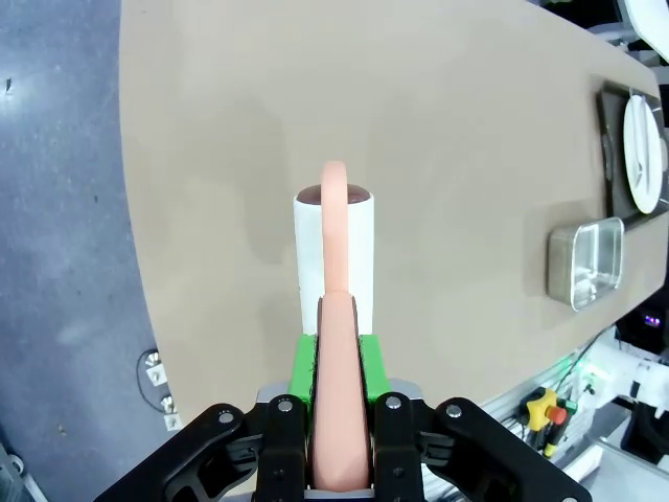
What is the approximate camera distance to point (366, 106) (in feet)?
1.183

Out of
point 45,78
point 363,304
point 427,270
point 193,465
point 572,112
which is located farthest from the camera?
point 45,78

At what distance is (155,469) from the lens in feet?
0.261

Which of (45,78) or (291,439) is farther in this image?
(45,78)

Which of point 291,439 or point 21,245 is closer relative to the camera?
point 291,439

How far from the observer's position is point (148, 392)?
1062 millimetres

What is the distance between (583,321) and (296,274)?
0.554m

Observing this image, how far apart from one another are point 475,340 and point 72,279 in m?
1.057

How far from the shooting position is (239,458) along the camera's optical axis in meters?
0.098

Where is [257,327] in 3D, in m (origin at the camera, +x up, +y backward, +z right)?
(-0.066, -0.348, -0.071)

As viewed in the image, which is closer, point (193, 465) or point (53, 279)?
point (193, 465)

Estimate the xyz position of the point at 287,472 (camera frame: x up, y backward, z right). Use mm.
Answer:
(-52, -82, -11)

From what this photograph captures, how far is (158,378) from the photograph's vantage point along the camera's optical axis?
1069 mm

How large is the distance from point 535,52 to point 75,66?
1.156 meters

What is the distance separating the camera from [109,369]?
100.3 cm

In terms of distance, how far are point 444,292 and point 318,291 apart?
0.276 meters

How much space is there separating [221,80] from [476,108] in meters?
0.296

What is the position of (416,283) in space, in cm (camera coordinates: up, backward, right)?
(-3.0, -41.3, 9.2)

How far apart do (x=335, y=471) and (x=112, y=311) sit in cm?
112.0

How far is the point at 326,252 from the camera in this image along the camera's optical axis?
166 millimetres

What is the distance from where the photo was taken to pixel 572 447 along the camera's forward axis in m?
0.971

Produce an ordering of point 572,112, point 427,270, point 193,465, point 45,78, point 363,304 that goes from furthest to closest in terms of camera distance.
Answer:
1. point 45,78
2. point 572,112
3. point 427,270
4. point 363,304
5. point 193,465

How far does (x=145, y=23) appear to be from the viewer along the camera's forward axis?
266 millimetres
